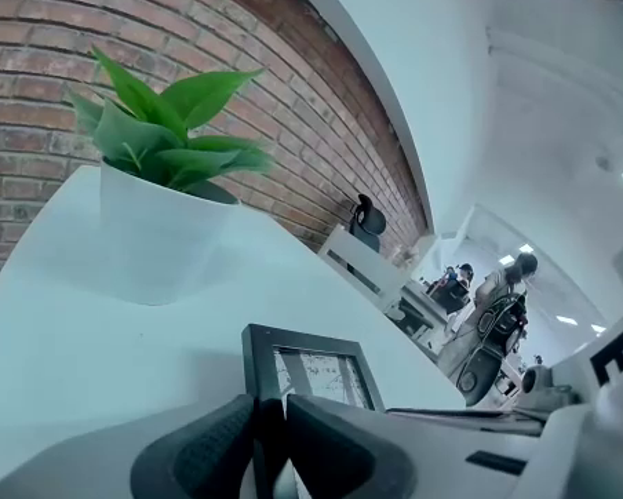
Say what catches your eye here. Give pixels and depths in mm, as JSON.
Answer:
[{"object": "green plant", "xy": [168, 123], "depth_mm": 94}, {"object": "white pot", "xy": [155, 247], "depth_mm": 108}]

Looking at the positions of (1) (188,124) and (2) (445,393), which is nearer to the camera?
(1) (188,124)

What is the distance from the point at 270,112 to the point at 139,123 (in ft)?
2.17

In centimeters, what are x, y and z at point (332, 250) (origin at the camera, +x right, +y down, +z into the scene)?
(9.2, 0.2, 91.3)

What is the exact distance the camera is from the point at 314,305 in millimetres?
305

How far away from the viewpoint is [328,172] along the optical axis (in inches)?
37.35

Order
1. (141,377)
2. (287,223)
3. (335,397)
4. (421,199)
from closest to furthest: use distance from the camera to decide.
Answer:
(141,377) < (335,397) < (287,223) < (421,199)

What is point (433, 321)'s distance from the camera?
50.22 inches

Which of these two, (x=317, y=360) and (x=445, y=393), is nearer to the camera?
(x=317, y=360)

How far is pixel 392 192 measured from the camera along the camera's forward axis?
4.836 ft

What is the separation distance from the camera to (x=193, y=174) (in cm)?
12.0

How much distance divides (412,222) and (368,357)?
218.3 centimetres

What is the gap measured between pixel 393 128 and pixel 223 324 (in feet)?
4.27

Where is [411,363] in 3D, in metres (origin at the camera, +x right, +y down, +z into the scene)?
(0.182, 0.187, 0.322)

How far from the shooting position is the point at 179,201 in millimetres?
101

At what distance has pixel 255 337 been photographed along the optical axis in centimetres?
11.0

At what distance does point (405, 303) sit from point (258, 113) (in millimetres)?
1400

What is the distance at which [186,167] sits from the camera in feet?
0.36
